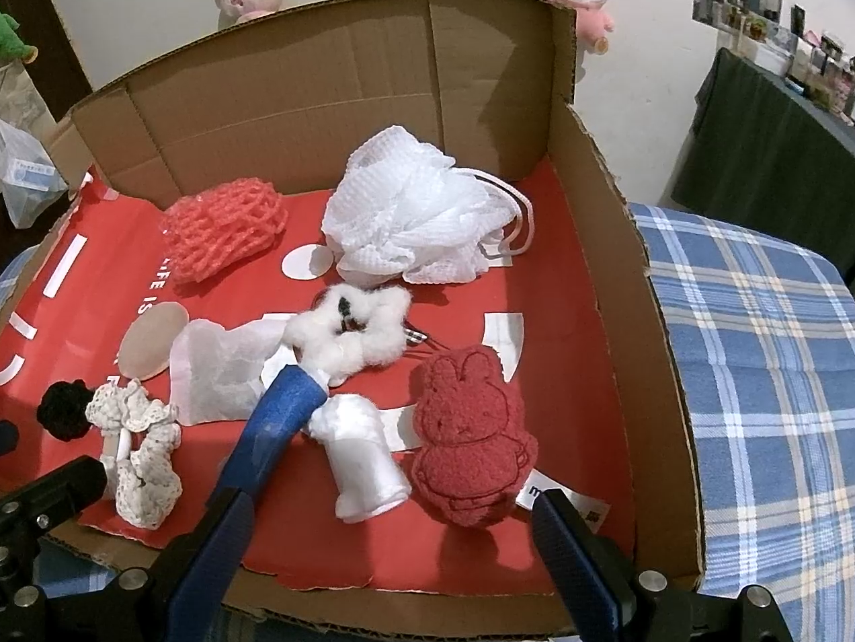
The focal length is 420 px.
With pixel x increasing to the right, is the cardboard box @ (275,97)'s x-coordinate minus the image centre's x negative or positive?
negative
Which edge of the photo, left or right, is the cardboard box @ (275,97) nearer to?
left
